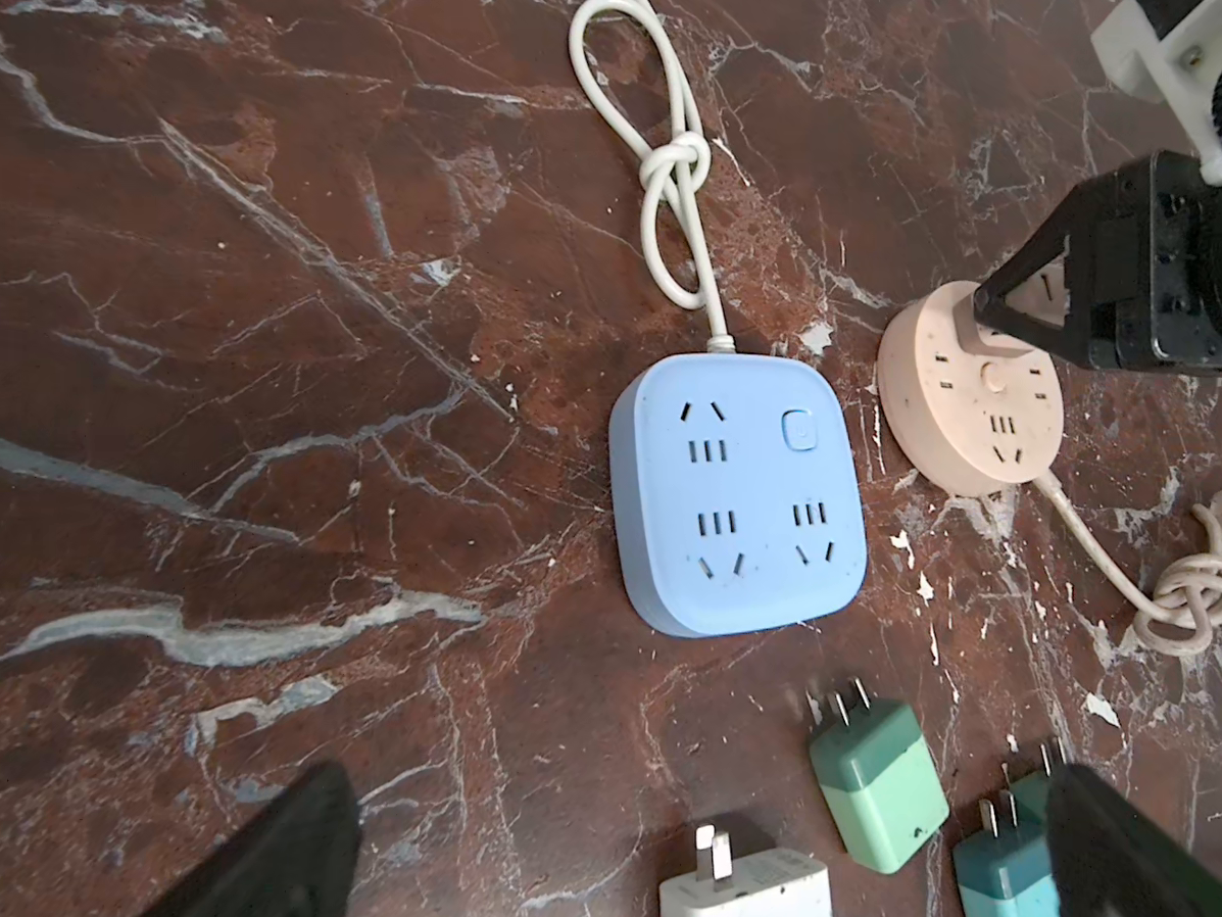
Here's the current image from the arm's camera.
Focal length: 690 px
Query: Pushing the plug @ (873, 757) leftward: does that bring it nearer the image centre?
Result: yes
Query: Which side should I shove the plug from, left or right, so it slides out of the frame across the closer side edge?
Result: left
